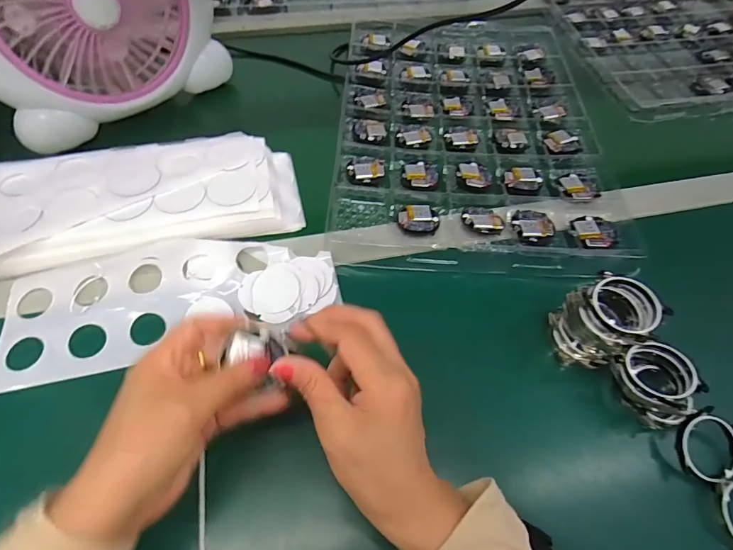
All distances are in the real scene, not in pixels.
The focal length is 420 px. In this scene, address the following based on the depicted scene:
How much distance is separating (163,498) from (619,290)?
33.4 cm

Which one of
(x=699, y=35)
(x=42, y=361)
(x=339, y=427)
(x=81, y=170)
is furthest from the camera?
(x=699, y=35)

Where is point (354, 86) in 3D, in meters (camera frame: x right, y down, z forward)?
(-0.016, -0.243, 0.538)

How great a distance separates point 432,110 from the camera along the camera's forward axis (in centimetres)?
52.7

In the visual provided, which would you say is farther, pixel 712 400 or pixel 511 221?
pixel 712 400

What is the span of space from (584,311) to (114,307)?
0.38 metres

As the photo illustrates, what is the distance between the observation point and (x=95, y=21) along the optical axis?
40.4 cm

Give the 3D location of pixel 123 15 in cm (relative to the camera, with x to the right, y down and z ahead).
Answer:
(-25.9, -27.7, 45.0)

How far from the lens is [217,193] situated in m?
0.39

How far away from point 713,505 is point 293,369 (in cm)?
30.4

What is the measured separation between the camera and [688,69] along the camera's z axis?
579 millimetres

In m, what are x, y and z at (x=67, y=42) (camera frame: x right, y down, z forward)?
(-0.295, -0.229, 0.417)

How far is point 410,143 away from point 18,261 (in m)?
0.40

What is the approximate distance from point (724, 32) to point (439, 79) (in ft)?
1.54

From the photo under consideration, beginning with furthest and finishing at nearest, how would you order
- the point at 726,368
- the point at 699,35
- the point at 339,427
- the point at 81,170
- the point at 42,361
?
the point at 699,35
the point at 726,368
the point at 81,170
the point at 42,361
the point at 339,427

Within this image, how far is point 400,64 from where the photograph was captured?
22.76 inches

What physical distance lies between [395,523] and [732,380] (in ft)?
1.61

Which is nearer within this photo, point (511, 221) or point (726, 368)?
point (511, 221)

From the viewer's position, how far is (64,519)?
204 millimetres

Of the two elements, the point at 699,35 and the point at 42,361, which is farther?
the point at 699,35

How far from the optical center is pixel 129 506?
21.0 cm

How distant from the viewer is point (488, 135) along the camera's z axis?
0.49 m

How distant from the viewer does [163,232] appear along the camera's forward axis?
38.3 cm
